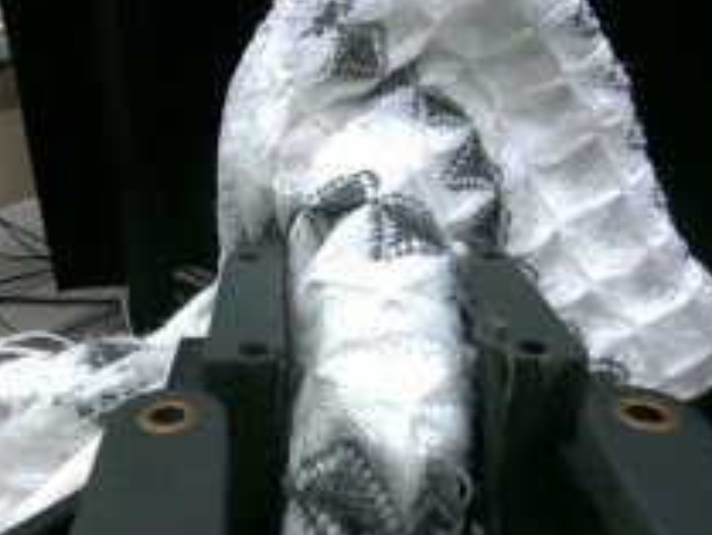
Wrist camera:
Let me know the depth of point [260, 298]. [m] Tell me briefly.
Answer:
Around 0.089 m.
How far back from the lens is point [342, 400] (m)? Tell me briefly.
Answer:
0.078 m.
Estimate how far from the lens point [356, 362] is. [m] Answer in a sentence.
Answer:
I'd say 0.081 m.
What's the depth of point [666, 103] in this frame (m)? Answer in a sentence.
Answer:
It's 0.944 m away.
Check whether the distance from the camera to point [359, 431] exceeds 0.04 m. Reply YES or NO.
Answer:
YES.
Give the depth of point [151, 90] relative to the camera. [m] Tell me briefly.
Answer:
Maybe 1.403 m.
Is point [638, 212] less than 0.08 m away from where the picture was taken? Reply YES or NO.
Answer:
NO.
